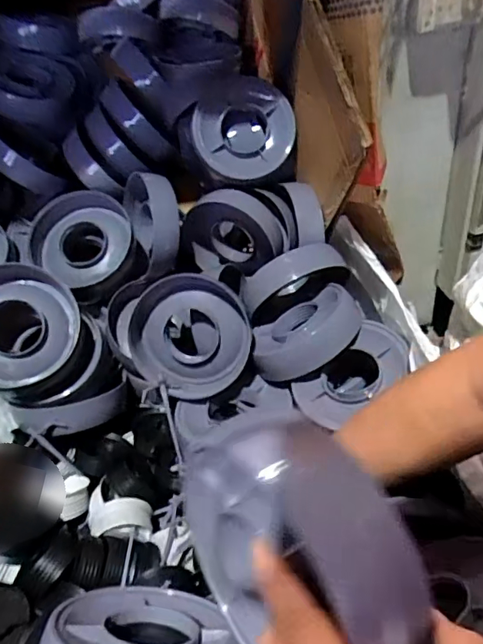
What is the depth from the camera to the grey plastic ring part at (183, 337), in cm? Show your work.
Edges: (191, 273), (191, 401)
True size across the view: about 16.5 cm
Size in pixels = 401 - 273 = 128 px
Focal length: about 510 px
Depth = focal length * true size / size in pixels = 510 * 16.5 / 128 = 65.7 cm
